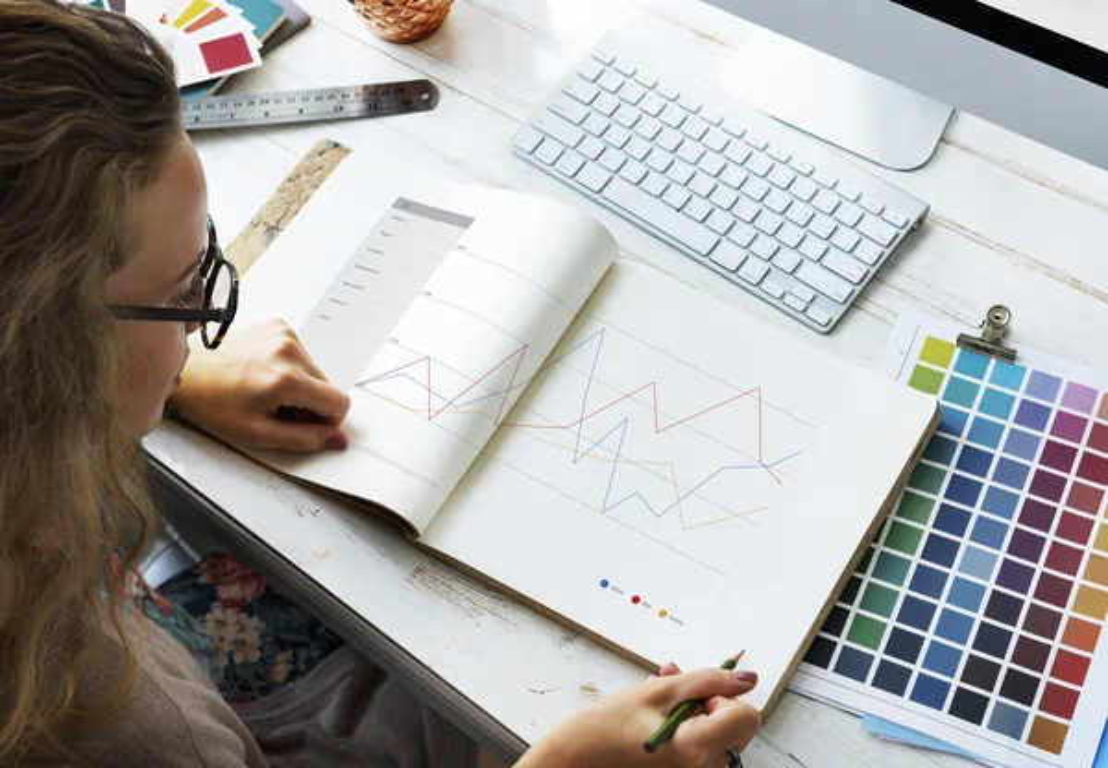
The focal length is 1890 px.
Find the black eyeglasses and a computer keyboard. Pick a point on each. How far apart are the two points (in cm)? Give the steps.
Black eyeglasses: pixel (204, 287), depth ≈ 113.8 cm
Computer keyboard: pixel (721, 183), depth ≈ 133.6 cm
Difference across the image ≈ 34.0 cm
Depth difference = 133.6 − 113.8 = 19.8 cm
Straight-line distance = √(difference across the image² + depth difference²) = √(34.0² + 19.8²) = 39.3 cm
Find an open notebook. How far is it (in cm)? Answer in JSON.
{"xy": [586, 418], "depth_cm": 122.5}
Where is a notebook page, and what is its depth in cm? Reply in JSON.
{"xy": [421, 320], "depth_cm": 125.7}
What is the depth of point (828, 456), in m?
1.195
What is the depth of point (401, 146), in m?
1.389
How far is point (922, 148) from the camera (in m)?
1.353
